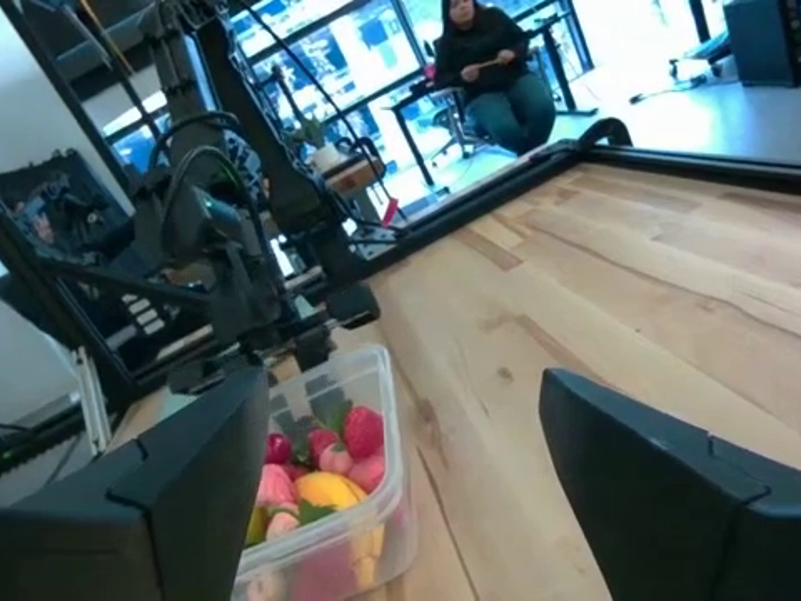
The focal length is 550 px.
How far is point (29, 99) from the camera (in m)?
3.67
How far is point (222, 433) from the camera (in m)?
0.08
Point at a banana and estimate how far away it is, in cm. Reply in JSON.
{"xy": [327, 489], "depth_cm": 32.1}
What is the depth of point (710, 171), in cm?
52.9
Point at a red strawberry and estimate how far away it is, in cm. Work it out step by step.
Pixel: (364, 428)
Endpoints: (363, 408), (363, 458)
Size in pixels = 458 - 408 = 50 px
Actual size ≈ 3.2 cm
Distance from the camera = focal length * actual size / size in pixels = 550 * 3.2 / 50 = 35.2 cm
